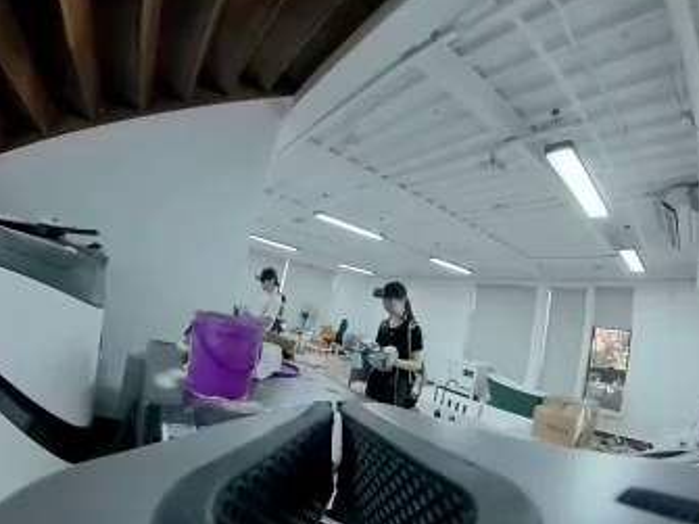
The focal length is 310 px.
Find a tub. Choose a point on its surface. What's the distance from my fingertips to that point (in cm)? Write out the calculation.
Where the fingertips would meet: pixel (351, 393), depth ≈ 11.0 cm
Tub: pixel (222, 353), depth ≈ 60.5 cm
Ahead = object depth − fingertip depth = 60.5 − 11.0 = 49.5 cm
Right of the fingertips ≈ -22.8 cm
Down from the fingertips ≈ 16.2 cm
Straight-line distance = √(ahead² + right² + down²) = √(49.5² + (-22.8)² + 16.2²) = 56.9 cm
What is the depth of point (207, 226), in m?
1.904
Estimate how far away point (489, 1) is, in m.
1.031
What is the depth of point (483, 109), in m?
1.756
